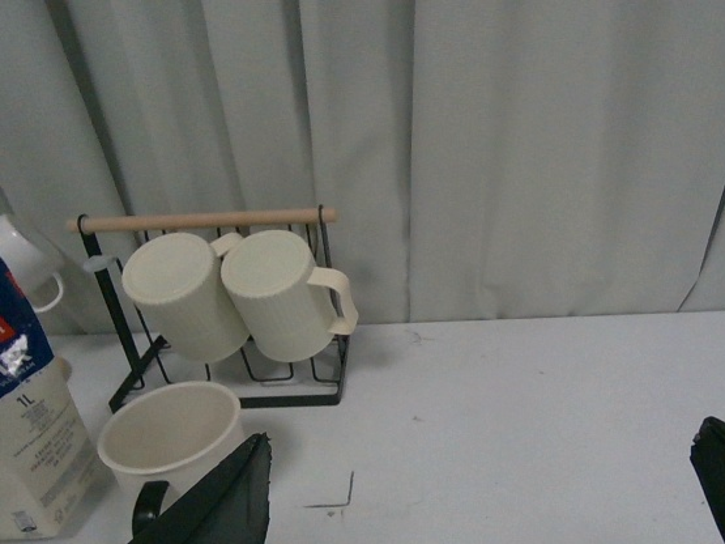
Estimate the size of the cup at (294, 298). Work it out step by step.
True size ≈ 11.8 cm
Edges: (259, 233), (322, 349)
Apparent size = √((322 − 259)² + (349 − 233)²) = 132 px
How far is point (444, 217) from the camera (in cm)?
54.8
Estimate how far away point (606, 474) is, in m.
0.43
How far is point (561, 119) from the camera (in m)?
0.50
